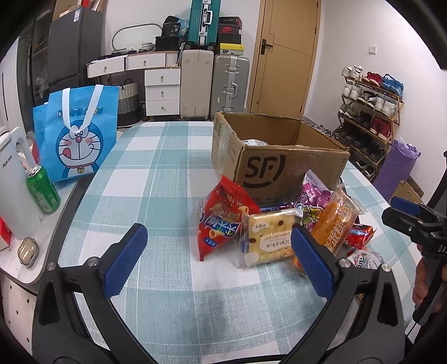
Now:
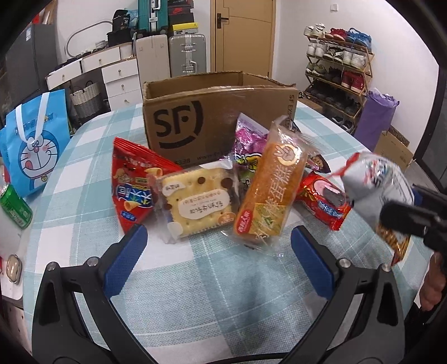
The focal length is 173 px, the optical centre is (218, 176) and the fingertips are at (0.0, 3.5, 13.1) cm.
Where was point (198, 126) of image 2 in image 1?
[277, 175]
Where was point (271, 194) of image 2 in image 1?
[329, 240]
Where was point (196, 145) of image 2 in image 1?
[270, 188]
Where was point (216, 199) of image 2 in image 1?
[286, 238]
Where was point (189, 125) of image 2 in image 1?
[271, 173]
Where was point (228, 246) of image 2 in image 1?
[285, 274]
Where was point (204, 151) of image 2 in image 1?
[274, 194]
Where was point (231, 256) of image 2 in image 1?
[287, 282]
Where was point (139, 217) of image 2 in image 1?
[219, 244]
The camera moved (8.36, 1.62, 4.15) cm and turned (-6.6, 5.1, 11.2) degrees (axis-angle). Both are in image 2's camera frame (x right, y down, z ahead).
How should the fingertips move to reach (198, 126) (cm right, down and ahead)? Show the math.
Match in image 1: (277, 175)
Lens distortion: small
Without the rotation = (277, 175) rotated by (6.6, -5.1, -11.2) degrees = (258, 146)
Parallax in x = 258 - 198 = 60 px
Pixels from centre = 258 - 218 = 40 px
Depth = (focal length × move right - pixels from centre × move ahead) / parallax = (173 × 8.36 - 40 × 4.15) / 60 = (1446.28 - 166) / 60 = 1280.28 / 60 = 21.3 cm
Right of the camera = (x - centre x) × depth / focal length = (198 - 218) × 21.3 / 173 = -2.5 cm
Down from the camera = (y - centre y) × depth / focal length = (126 - 176) × 21.3 / 173 = -6.2 cm
From the fingertips = (right, down, depth) - fingertips = (-2.5, -6.2, 21.3) - (0.0, 3.5, 13.1) = (-2.5, -9.7, 8.2) cm
Between the fingers? no
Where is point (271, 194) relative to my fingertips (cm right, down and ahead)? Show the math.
Match in image 1: (329, 240)
Lens distortion: too large to triangulate
Estimated depth ≈ 13.1 cm
Right of the camera ≈ 4.2 cm
Down from the camera ≈ 1.4 cm
From the fingertips = (right, down, depth) - fingertips = (4.2, 1.4, 13.1) - (0.0, 3.5, 13.1) = (4.2, -2.1, 0.0) cm
Between the fingers? no
